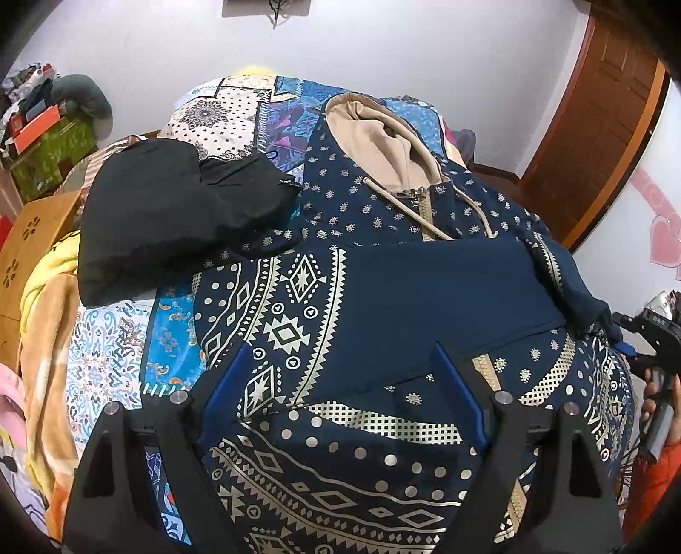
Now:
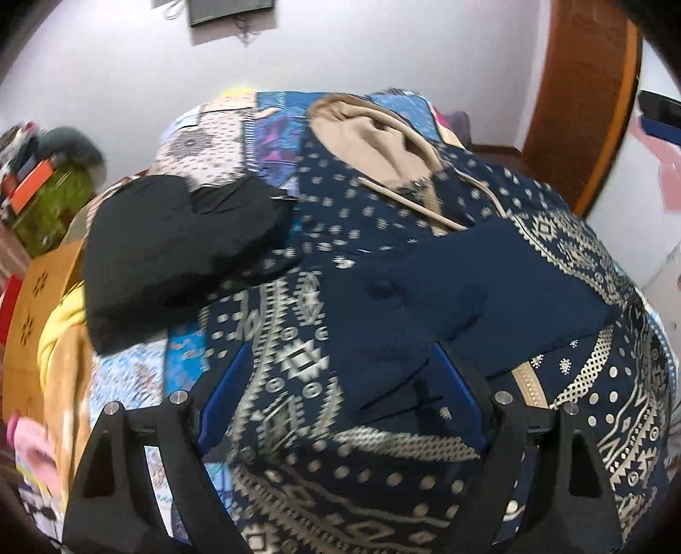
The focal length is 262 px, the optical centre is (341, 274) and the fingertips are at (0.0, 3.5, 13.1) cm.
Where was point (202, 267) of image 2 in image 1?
[203, 235]
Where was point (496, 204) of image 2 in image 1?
[485, 224]
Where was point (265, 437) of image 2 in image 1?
[243, 402]
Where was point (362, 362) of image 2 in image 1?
[343, 343]
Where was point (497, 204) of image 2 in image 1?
[486, 224]
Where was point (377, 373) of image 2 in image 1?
[360, 357]
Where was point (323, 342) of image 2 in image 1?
[308, 321]
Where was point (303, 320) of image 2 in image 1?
[293, 298]
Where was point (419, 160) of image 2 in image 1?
[421, 170]
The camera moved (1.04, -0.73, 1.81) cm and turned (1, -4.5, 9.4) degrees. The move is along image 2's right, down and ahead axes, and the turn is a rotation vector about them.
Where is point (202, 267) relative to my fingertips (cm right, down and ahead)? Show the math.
In image 1: (203, 235)
Lens distortion: large, but it mostly cancels out here
Corrected for the turn = (203, 235) rotated by (-1, 4.5, -9.4) degrees = (225, 262)
Disparity in x = 225 - 202 = 23 px
Pixels from centre = 225 - 341 = -116 px
Depth = (focal length · move right - pixels from centre · move ahead) / disparity = (262 · 1.04 - (-116) · 1.81) / 23 = (272.48 - (-209.96)) / 23 = 482.44 / 23 = 21.0 cm
Right of the camera ≈ -12.3 cm
Down from the camera ≈ -0.6 cm
From the fingertips = (right, down, depth) - fingertips = (-12.3, -0.6, 21.0) - (0.0, 3.5, 13.1) = (-12.3, -4.1, 7.9) cm
Between the fingers? no
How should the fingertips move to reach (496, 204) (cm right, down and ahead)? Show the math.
In image 1: (485, 224)
Lens distortion: too large to triangulate
Depth by eye ≈ 23.5 cm
Right of the camera ≈ 16.4 cm
Down from the camera ≈ -7.4 cm
From the fingertips = (right, down, depth) - fingertips = (16.4, -7.4, 23.5) - (0.0, 3.5, 13.1) = (16.4, -10.9, 10.4) cm
Between the fingers? no
